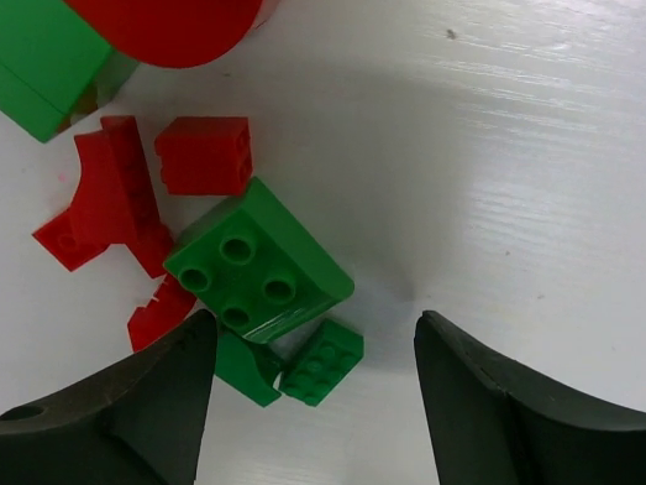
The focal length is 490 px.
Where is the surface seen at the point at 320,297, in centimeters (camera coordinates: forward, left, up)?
(13.6, 0.1, -1.5)

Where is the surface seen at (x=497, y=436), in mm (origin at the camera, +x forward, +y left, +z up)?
(82, -29, -33)

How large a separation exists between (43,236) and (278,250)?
72 mm

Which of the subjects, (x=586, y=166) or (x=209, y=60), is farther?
(x=586, y=166)

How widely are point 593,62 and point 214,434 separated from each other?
0.187 meters

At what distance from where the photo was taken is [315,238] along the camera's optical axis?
0.482ft

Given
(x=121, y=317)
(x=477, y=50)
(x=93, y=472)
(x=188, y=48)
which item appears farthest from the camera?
(x=121, y=317)

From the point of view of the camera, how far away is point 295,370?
164mm

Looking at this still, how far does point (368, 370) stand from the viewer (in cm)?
17.6

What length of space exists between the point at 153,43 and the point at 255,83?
3.6 cm

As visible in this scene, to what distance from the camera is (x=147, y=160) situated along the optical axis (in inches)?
5.40

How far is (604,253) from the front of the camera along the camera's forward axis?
14.3 cm

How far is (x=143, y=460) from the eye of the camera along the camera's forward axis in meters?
0.086

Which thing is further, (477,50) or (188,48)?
(477,50)

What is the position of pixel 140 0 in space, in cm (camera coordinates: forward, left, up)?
(8.7, 3.3, 4.4)

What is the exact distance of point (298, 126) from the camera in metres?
0.129

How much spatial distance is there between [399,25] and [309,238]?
6.2 cm

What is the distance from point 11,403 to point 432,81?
0.682 ft

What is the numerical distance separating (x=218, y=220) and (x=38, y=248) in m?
0.071

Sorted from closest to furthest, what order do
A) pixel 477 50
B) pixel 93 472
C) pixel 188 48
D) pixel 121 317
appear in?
pixel 93 472 < pixel 188 48 < pixel 477 50 < pixel 121 317

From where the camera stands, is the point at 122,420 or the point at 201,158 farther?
the point at 201,158

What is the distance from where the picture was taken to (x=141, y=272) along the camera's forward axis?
0.159 metres

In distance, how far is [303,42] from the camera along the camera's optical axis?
0.118m
